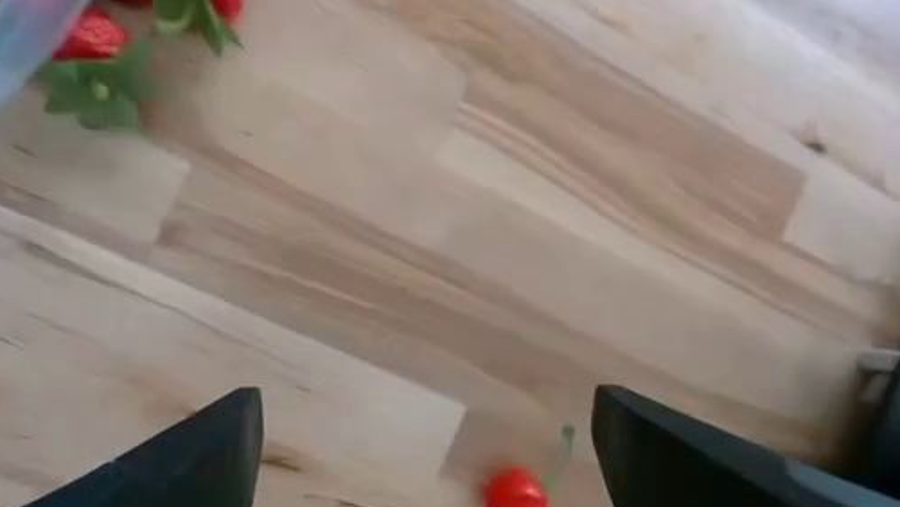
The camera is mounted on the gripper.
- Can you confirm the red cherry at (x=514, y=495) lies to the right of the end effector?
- yep
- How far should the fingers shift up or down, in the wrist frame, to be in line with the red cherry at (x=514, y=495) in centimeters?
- 9.6 cm down
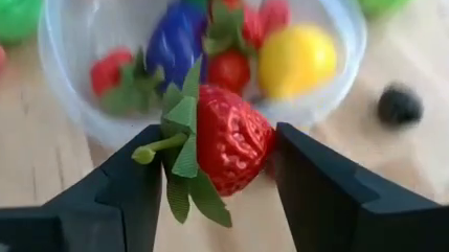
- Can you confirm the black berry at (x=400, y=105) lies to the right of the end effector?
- yep
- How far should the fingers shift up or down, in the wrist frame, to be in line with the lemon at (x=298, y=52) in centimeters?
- 0.9 cm up
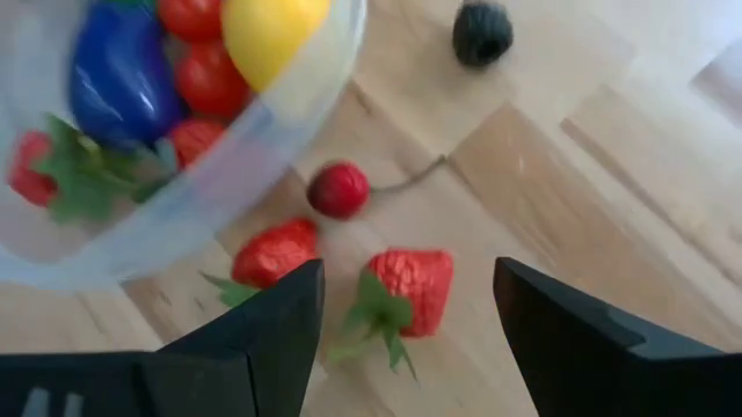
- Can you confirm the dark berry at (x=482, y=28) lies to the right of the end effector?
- yep
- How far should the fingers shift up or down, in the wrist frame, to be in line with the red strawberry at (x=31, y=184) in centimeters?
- 1.8 cm up
